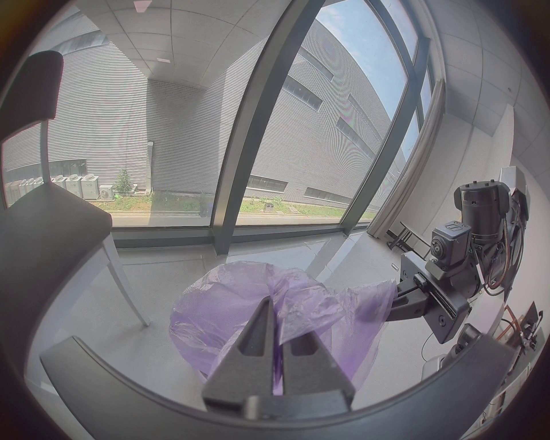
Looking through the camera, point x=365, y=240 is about 1.79 m away.
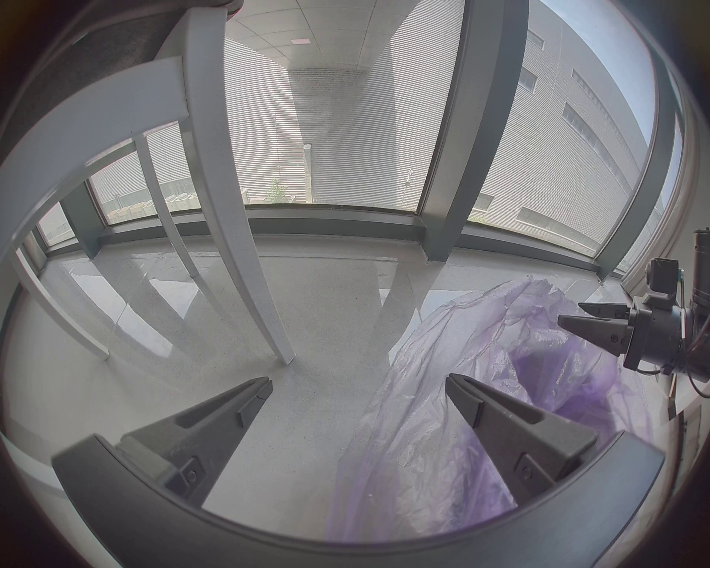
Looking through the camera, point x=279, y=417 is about 0.26 m away.
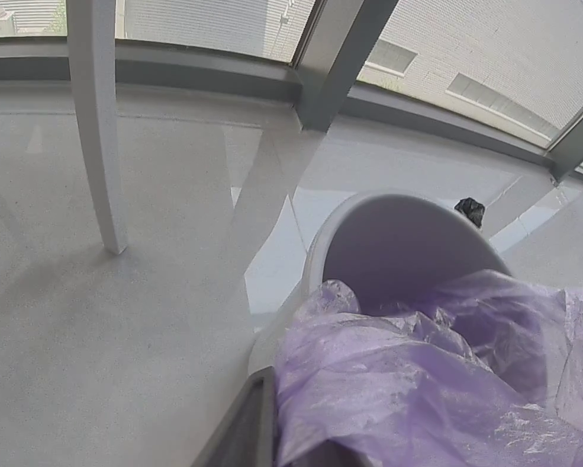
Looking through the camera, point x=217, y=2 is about 0.52 m away.
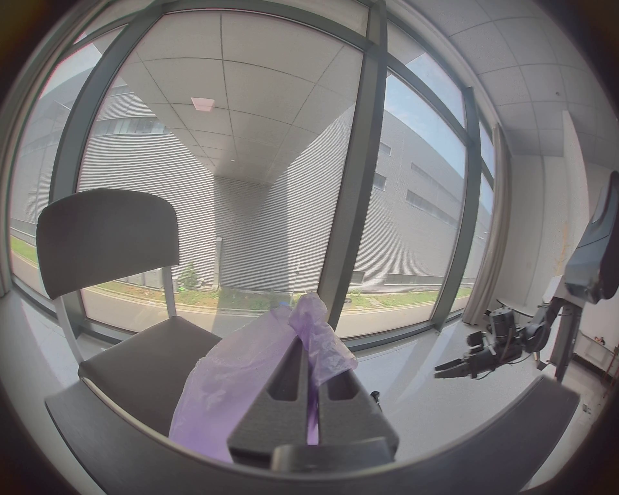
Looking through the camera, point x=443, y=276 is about 1.38 m away.
